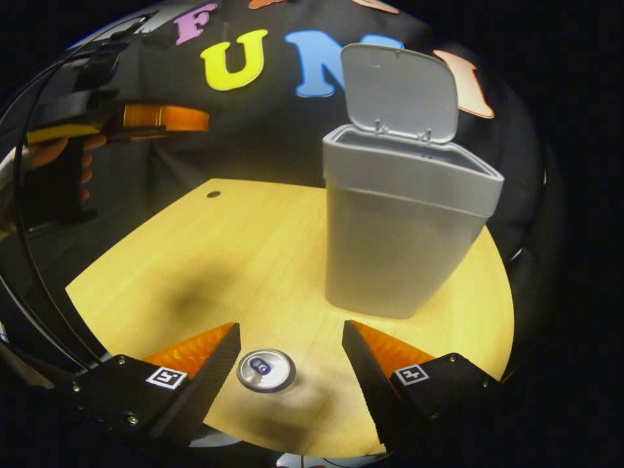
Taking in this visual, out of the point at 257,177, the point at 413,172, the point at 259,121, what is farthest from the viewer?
the point at 257,177

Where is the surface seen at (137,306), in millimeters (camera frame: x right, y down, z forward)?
(-375, 178, 308)

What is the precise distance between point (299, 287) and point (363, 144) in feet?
1.009

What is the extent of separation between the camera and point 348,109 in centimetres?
28.1

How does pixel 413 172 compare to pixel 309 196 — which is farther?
pixel 309 196

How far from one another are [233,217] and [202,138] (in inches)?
16.46

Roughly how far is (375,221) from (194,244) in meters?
0.451

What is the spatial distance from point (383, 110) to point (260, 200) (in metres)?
0.476

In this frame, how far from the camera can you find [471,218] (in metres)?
0.170

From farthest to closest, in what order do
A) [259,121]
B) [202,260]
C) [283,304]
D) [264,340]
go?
[259,121], [202,260], [283,304], [264,340]

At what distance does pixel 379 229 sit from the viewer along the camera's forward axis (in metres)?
0.215

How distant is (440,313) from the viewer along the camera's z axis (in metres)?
0.310

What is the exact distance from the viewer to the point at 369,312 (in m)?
0.319

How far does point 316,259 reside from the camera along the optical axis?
43.7cm

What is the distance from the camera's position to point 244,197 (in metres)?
0.656

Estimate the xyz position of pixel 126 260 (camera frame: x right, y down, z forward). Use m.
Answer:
(-0.530, 0.083, 0.420)

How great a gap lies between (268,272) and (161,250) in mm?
323

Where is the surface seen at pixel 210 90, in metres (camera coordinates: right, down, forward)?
(-0.329, -0.570, 0.489)

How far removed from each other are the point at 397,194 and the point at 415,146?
182 millimetres

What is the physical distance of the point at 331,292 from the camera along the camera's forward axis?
0.319 m

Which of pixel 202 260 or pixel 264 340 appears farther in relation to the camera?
pixel 202 260

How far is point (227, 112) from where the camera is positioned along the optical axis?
0.553 metres

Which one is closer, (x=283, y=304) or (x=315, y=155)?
(x=283, y=304)
